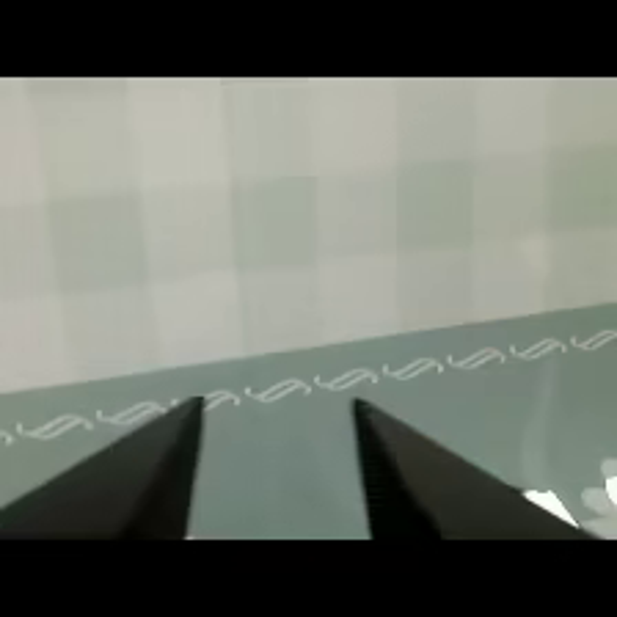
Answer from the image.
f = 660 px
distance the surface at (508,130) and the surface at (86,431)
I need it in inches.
9.7
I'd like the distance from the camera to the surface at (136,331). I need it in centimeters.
30.5
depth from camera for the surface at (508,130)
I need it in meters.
0.321
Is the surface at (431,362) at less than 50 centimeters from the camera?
yes
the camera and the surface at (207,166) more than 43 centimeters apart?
no
